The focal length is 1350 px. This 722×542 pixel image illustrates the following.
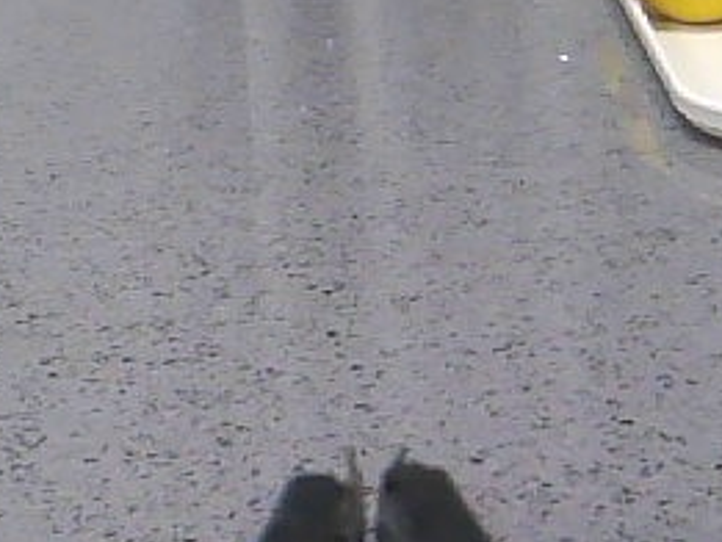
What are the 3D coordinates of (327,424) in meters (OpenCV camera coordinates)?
(-0.007, 0.032, 0.287)

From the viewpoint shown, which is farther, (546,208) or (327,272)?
(546,208)

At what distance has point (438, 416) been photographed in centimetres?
28.7

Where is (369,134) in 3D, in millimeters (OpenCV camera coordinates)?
(3, -45, 448)

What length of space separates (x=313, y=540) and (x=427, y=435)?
17.6 centimetres

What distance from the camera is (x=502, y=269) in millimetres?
348

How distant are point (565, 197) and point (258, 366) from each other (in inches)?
4.68

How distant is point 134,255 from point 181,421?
92mm

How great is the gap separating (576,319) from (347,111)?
0.567ft

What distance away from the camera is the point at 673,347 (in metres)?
0.305

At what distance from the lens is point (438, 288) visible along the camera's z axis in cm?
34.1

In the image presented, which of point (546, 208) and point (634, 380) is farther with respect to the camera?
point (546, 208)

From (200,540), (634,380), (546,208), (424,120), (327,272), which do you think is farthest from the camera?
(424,120)

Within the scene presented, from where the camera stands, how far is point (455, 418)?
0.285 metres

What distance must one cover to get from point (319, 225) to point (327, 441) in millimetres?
113

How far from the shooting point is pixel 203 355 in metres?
0.319

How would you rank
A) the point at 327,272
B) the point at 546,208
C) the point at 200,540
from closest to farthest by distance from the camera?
the point at 200,540
the point at 327,272
the point at 546,208

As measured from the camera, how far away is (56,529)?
10.31 inches

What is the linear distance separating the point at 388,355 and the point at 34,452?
0.081 meters

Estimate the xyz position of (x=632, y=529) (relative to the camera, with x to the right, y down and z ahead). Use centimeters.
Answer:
(4.9, 4.7, 24.8)

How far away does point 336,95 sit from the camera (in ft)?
1.597

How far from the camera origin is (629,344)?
1.010 ft
